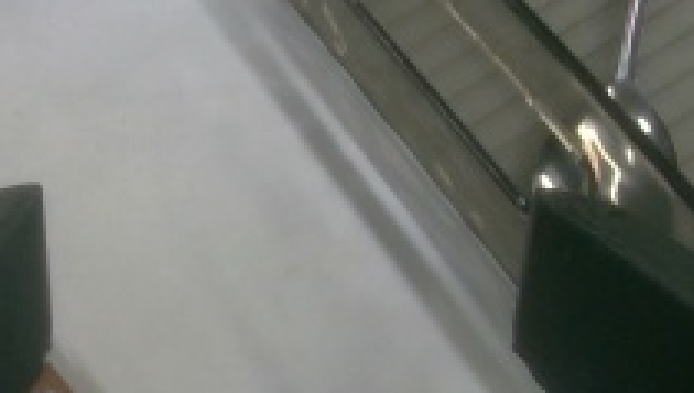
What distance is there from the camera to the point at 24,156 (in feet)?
0.644

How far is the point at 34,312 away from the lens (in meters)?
0.084

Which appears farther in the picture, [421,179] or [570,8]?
[570,8]

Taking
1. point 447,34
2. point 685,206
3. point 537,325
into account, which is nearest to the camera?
point 537,325

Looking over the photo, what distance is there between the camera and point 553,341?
0.314 ft

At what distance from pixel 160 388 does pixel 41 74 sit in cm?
10.1

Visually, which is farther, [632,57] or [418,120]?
[632,57]

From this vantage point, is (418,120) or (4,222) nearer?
(4,222)

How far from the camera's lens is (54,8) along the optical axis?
21.5 cm

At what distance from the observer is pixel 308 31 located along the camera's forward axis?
22.5 centimetres

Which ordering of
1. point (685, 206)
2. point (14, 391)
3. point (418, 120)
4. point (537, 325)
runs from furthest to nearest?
point (418, 120) > point (685, 206) > point (537, 325) > point (14, 391)

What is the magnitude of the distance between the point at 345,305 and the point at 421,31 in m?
0.088

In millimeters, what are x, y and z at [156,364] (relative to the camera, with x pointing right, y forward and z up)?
(-49, 182, -44)

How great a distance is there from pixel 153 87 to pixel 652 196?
136mm

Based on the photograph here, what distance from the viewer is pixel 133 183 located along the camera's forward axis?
199 mm

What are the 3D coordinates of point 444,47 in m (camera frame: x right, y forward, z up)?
(0.028, 0.225, 0.045)

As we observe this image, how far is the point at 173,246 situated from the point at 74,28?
7.9 cm

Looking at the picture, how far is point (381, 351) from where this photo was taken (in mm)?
193

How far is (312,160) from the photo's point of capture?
0.688ft

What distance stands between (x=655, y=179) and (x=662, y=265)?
0.189 feet

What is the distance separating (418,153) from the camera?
0.684 ft

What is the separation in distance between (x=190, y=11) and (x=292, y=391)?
0.120m

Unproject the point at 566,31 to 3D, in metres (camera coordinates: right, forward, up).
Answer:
(0.066, 0.236, 0.051)
